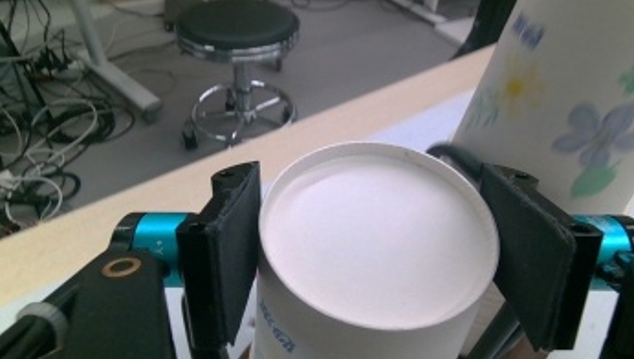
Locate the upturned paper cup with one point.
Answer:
[376,279]

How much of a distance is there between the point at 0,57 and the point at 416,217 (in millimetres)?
1482

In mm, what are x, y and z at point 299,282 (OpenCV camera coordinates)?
(-3, 21, 80)

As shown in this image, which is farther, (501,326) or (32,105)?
(32,105)

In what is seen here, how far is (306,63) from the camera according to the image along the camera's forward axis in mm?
1766

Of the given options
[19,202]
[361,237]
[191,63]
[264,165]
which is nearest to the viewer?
[361,237]

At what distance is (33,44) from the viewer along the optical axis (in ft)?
5.409

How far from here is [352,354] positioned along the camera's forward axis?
0.078 metres

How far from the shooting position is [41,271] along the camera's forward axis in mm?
262

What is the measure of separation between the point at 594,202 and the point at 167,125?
4.735 feet

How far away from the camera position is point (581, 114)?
10.9 cm

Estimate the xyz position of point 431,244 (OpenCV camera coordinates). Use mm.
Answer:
(26, 15, 89)

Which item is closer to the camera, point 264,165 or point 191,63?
point 264,165

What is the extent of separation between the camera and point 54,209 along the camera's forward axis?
1.116 metres

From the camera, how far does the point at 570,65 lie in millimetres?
105

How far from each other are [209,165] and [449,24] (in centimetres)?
210.2

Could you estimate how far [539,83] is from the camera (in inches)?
4.47

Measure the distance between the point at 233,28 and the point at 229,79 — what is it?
0.665 meters
